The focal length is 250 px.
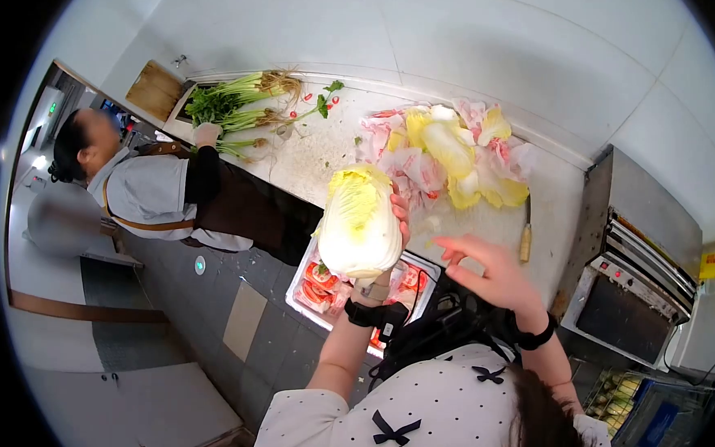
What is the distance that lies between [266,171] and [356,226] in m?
0.658

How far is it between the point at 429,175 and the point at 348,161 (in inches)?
10.21

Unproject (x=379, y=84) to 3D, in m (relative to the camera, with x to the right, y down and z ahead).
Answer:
(0.065, -0.449, 0.715)

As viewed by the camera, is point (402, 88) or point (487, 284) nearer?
point (487, 284)

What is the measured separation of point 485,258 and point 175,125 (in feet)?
5.769

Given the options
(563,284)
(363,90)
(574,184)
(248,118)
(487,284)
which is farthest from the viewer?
(248,118)

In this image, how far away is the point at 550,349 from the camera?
9.04 inches

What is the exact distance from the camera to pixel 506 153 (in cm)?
51.9

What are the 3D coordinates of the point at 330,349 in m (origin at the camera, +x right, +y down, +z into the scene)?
(-0.047, 0.205, 0.371)

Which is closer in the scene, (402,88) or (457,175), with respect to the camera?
(457,175)

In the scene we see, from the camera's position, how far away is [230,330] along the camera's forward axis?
168.9cm

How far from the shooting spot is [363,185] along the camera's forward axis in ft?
0.989

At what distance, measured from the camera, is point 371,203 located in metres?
0.286

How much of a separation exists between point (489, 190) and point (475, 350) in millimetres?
395

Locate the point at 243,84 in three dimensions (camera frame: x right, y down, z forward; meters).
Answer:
(-0.499, -0.596, 0.868)

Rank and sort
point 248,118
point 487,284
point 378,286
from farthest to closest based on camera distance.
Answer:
point 248,118, point 378,286, point 487,284

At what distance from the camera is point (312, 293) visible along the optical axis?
1.097m

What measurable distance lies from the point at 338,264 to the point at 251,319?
66.70 inches

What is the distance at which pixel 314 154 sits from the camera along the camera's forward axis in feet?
2.525

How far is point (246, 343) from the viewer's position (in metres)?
1.630

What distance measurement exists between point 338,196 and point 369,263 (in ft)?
0.299

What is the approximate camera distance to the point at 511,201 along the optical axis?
525 mm

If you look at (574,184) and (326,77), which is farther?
(326,77)
